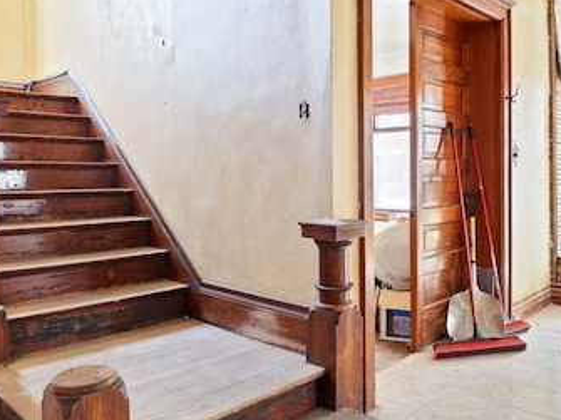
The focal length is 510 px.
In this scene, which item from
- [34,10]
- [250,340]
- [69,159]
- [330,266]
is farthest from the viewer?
[34,10]

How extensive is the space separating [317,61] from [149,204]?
160 centimetres

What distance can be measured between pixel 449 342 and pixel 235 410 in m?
1.91

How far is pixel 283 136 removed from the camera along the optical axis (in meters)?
2.42

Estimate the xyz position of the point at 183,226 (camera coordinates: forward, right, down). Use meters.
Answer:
(3.09, -0.55, 0.09)

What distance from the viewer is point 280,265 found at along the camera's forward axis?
249cm

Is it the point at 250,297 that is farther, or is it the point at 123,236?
the point at 123,236

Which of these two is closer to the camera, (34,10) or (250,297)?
(250,297)

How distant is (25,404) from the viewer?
1994mm

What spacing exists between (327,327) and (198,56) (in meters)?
1.66

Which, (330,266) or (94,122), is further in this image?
(94,122)

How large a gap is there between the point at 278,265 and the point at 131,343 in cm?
79

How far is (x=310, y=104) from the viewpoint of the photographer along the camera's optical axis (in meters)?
2.27

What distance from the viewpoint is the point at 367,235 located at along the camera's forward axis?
2353 mm

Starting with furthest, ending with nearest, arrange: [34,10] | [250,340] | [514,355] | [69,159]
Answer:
[34,10], [69,159], [514,355], [250,340]

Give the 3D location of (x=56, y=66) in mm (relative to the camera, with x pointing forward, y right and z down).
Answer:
(4683, -1947, -1282)

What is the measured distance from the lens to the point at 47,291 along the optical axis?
2.77m

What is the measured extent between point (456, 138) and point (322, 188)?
1691 millimetres

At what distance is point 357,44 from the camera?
230 centimetres

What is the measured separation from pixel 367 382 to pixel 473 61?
7.96 feet

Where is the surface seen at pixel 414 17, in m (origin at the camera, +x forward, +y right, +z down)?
(3.05, 0.84, -1.20)

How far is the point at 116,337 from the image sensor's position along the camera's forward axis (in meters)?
2.70

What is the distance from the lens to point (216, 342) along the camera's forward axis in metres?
2.57
